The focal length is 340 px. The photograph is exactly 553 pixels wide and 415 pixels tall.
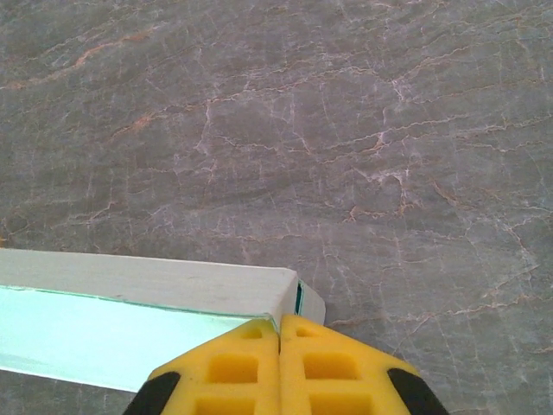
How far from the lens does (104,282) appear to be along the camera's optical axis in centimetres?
10.7

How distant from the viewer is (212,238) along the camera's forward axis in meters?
0.237

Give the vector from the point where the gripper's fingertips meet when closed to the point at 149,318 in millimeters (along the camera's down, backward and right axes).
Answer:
(0, -11, -41)

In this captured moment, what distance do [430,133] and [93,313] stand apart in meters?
0.218

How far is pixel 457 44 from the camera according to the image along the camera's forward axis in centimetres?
24.5

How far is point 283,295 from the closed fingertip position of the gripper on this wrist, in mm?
10

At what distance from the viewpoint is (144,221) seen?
0.254m

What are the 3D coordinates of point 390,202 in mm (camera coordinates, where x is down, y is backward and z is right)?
(-1, -218, 72)

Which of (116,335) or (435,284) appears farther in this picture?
(435,284)

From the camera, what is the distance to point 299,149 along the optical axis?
0.245 m

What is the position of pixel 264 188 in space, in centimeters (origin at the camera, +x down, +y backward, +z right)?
(-1.2, -24.1, -1.1)

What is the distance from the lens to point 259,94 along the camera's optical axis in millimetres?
268

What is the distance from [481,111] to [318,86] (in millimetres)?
115

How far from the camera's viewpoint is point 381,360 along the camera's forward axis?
68 millimetres

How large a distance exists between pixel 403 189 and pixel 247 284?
15.0 cm

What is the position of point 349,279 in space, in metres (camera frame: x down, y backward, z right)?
(0.046, -0.209, 0.043)

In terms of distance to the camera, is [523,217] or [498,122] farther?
[498,122]

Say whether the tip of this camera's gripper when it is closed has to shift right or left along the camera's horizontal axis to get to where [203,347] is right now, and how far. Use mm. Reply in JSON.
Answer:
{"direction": "left", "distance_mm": 17}

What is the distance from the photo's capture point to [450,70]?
0.785ft

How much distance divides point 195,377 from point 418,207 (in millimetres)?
186

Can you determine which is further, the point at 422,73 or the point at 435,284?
the point at 422,73

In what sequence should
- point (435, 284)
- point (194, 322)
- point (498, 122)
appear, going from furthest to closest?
1. point (498, 122)
2. point (435, 284)
3. point (194, 322)

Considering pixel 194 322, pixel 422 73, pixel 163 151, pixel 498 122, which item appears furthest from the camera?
pixel 163 151

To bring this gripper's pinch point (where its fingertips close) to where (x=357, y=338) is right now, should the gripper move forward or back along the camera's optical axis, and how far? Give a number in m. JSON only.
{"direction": "forward", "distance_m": 0.104}

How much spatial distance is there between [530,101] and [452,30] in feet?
0.255

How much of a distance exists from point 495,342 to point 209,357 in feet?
0.585

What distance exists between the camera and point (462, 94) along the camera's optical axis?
0.231 metres
